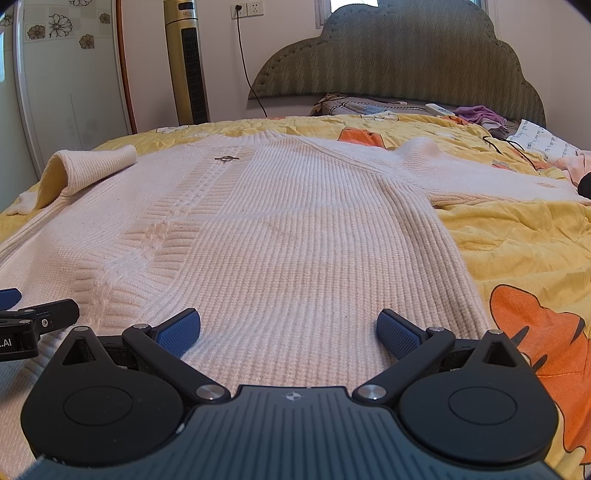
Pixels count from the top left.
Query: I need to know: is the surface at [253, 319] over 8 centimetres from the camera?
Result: Yes
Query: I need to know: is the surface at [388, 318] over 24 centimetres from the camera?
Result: No
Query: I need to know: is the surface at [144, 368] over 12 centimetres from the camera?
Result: No
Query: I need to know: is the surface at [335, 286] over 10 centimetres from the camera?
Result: Yes
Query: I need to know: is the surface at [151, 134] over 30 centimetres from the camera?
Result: Yes
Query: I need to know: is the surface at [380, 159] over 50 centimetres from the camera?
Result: No
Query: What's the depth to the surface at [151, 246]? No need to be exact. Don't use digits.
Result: Twenty centimetres
